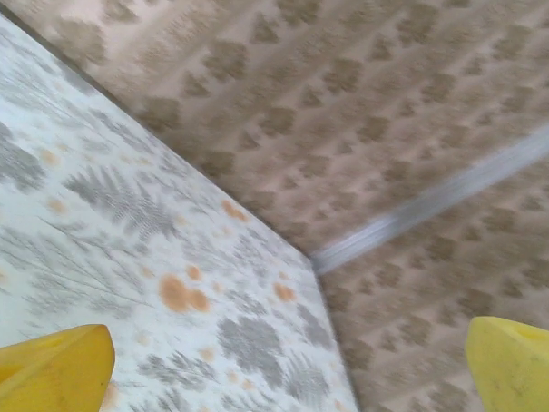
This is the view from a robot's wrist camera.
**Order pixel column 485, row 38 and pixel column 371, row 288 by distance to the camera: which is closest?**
pixel column 485, row 38

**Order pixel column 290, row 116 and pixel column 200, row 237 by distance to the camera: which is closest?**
pixel column 200, row 237

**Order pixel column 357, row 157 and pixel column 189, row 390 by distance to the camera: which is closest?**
pixel column 189, row 390

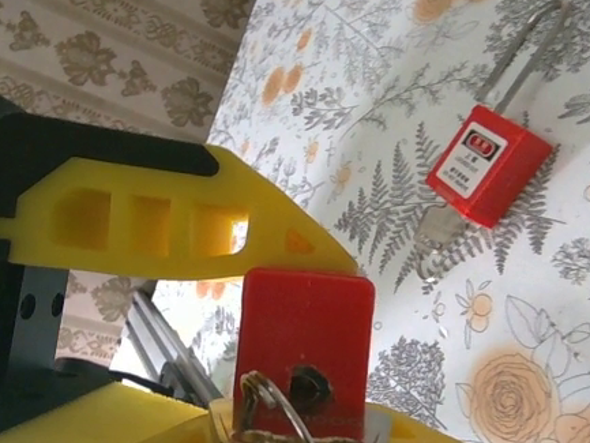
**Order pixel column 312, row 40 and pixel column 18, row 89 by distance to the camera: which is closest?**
pixel column 312, row 40

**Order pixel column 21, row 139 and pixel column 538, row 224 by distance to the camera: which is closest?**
pixel column 21, row 139

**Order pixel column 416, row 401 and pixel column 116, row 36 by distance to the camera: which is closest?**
pixel column 416, row 401

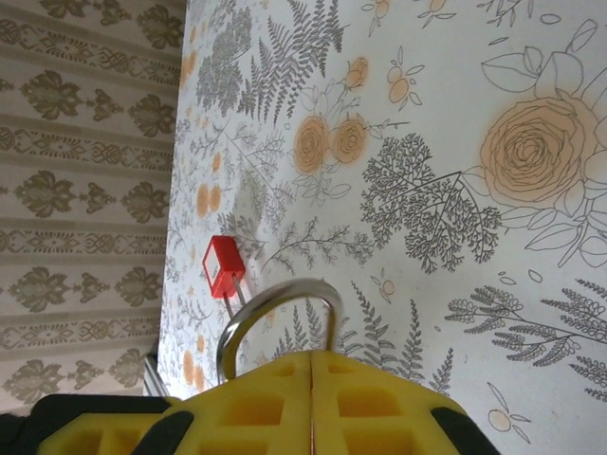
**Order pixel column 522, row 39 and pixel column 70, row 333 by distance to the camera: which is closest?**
pixel column 522, row 39

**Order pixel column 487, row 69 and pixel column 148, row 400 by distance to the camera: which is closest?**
pixel column 148, row 400

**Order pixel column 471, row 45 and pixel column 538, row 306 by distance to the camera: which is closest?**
pixel column 538, row 306

